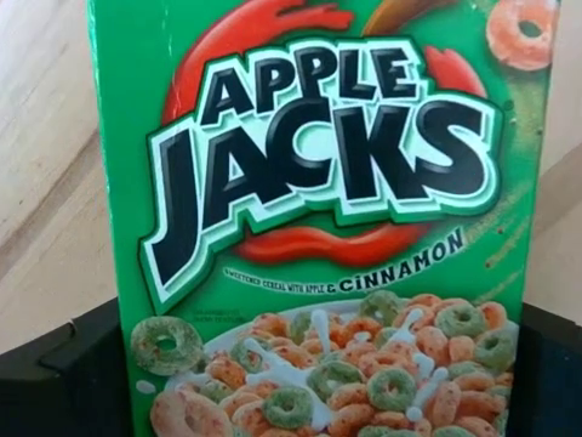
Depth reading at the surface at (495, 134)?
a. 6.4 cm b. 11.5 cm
a. 6.4 cm

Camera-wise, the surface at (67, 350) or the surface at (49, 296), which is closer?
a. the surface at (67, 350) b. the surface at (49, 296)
a. the surface at (67, 350)

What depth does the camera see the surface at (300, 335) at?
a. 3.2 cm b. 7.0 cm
b. 7.0 cm

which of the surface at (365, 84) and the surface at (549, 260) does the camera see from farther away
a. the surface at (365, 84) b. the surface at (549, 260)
b. the surface at (549, 260)

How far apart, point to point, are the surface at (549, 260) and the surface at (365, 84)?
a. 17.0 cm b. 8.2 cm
b. 8.2 cm

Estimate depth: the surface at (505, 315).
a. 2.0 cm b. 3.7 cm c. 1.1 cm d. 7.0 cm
d. 7.0 cm

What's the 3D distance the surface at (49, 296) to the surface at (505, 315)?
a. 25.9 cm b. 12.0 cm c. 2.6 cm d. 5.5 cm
b. 12.0 cm

